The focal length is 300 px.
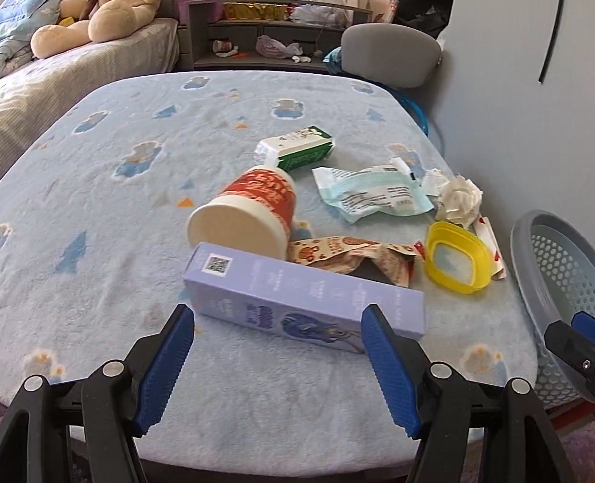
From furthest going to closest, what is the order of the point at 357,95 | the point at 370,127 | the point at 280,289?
the point at 357,95
the point at 370,127
the point at 280,289

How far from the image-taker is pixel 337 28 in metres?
1.273

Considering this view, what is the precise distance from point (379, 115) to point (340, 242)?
342 millimetres

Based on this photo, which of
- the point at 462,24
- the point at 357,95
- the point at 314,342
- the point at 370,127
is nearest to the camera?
the point at 314,342

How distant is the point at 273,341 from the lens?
191 millimetres

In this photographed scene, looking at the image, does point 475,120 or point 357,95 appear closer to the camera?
point 357,95

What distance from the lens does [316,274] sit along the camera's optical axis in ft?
0.581

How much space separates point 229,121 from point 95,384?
40.1 cm

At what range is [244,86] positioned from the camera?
50.4 centimetres

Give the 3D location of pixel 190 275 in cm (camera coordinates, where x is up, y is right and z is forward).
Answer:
(-2.0, -6.4, 16.7)

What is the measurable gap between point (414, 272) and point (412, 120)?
354 mm

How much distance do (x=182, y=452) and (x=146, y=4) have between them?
1652 millimetres

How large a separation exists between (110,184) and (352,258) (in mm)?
272

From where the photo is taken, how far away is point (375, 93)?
0.550 metres

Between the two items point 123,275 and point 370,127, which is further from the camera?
point 370,127

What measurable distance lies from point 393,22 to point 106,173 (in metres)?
1.634

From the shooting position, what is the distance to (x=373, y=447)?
0.146 m

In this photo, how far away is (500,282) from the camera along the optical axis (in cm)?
24.4

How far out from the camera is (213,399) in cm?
15.8

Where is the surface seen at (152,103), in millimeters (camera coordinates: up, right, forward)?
(247, -255, 438)

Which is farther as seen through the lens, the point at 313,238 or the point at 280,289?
the point at 313,238

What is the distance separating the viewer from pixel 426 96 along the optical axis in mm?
969

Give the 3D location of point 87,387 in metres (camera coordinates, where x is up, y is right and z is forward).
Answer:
(-0.040, -0.056, 0.058)
